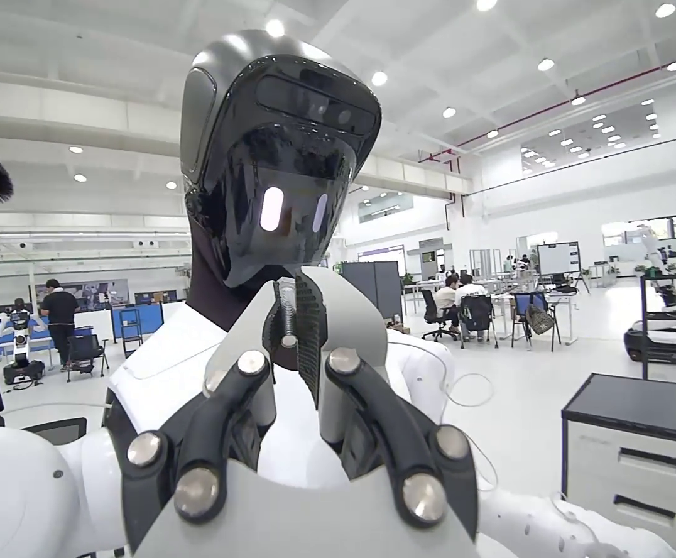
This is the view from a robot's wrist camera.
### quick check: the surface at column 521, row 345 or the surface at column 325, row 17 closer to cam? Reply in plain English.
That would be the surface at column 325, row 17.

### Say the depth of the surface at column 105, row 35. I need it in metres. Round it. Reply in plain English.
Around 3.0 m.

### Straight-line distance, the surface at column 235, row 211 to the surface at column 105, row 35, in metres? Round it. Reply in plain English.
It comes to 4.4 m.

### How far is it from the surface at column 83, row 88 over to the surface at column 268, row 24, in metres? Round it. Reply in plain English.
Best guess: 2.4 m.

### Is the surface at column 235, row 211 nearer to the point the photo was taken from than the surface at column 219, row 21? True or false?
true

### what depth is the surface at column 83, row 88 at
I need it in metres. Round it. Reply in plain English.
Depth: 3.4 m.

